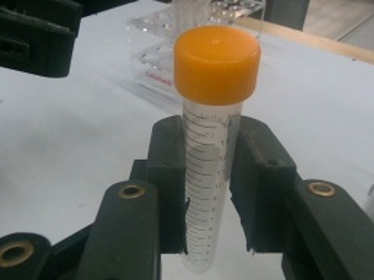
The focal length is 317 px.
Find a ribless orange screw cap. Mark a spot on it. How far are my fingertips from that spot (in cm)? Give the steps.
Where the fingertips would meet: pixel (210, 165), depth ~ 11.2 cm
Ribless orange screw cap: pixel (216, 62), depth ~ 6.1 cm
Ahead = object depth - fingertip depth = 6.1 - 11.2 = -5.1 cm
Right of the fingertips ~ -0.3 cm
Down from the fingertips ~ -2.3 cm
Straight-line distance = sqrt(ahead**2 + right**2 + down**2) = sqrt((-5.1)**2 + (-0.3)**2 + (-2.3)**2) = 5.6 cm
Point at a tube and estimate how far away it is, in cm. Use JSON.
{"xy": [208, 168], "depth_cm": 8.4}
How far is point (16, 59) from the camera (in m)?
0.14
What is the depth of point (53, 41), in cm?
14.4
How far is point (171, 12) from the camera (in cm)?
35.4
